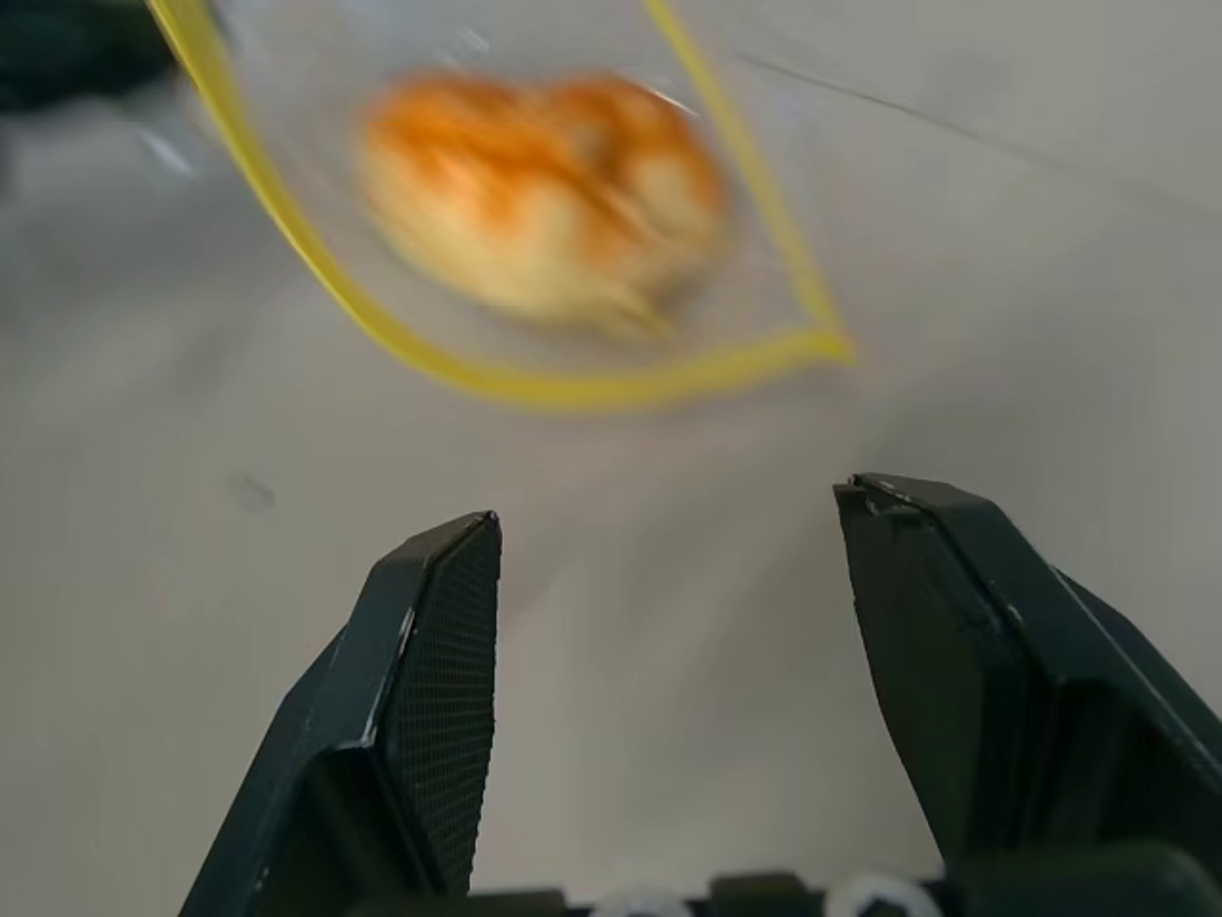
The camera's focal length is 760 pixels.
- real length of the orange snack in centimetres?
- ~9.9 cm
- What does the orange snack measure across in centimetres?
- ~6.4 cm
- Quick one: depth of the orange snack in centimetres?
- ~19.0 cm
